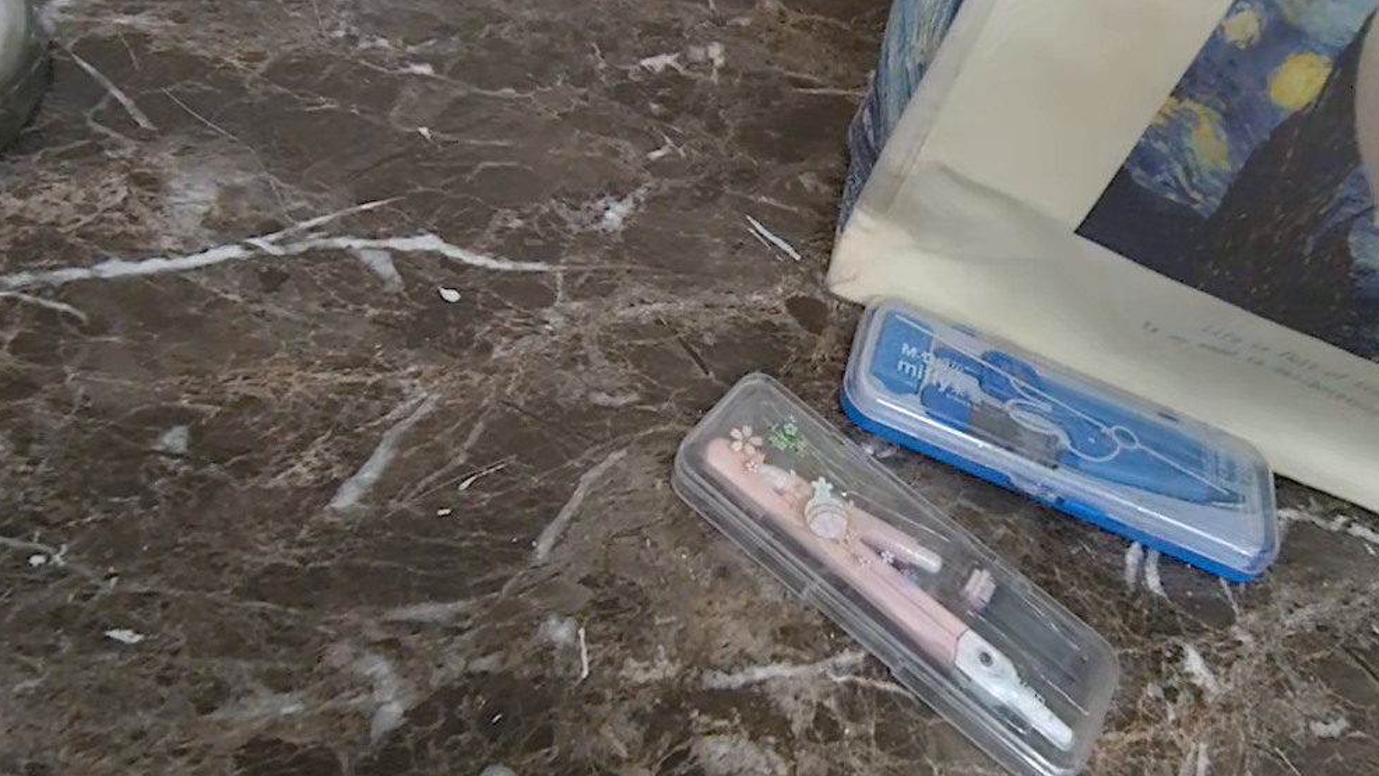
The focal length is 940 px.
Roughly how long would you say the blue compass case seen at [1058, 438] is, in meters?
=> approx. 0.16 m
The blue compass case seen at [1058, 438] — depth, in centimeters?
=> approx. 32 cm
